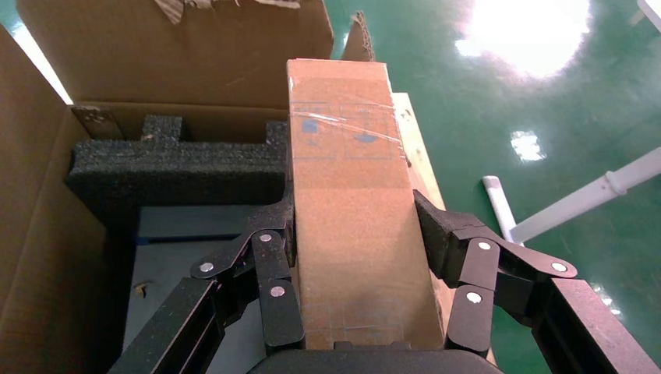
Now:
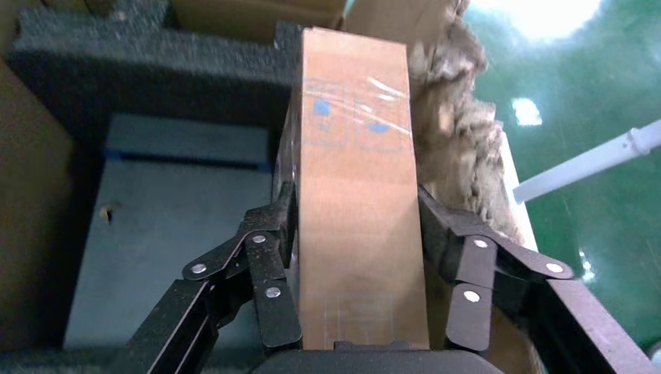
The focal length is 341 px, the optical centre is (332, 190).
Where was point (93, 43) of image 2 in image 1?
[130, 159]
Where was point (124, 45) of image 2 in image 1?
[153, 159]
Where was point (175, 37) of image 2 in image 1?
[191, 147]
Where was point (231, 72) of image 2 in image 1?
[236, 168]
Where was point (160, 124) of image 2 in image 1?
[180, 211]
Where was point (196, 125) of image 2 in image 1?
[209, 209]
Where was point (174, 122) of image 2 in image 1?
[192, 209]
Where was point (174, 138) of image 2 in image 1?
[193, 221]
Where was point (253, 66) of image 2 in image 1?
[252, 161]
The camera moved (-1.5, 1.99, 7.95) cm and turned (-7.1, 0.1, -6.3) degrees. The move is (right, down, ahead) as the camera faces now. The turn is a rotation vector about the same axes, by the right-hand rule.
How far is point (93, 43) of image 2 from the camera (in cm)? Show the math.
In image 1: (130, 159)
Lens distortion: small
With the camera's turn undone = (130, 159) rotated by (7.1, -0.1, 6.3) degrees = (132, 93)
Parallax in y = 93 - 43 = 50 px
Pixels from centre = 93 - 190 = -97 px
Depth = (focal length * move down - pixels from centre * move ahead) / parallax = (341 * 1.99 - (-97) * 7.95) / 50 = (678.59 - (-771.15)) / 50 = 1449.74 / 50 = 29.0 cm
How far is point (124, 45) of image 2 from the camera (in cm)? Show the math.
In image 1: (153, 159)
Lens distortion: small
With the camera's turn undone = (153, 159) rotated by (7.1, -0.1, 6.3) degrees = (155, 96)
Parallax in y = 96 - 45 = 51 px
Pixels from centre = 96 - 190 = -94 px
Depth = (focal length * move down - pixels from centre * move ahead) / parallax = (341 * 1.99 - (-94) * 7.95) / 51 = (678.59 - (-747.3)) / 51 = 1425.89 / 51 = 28.0 cm
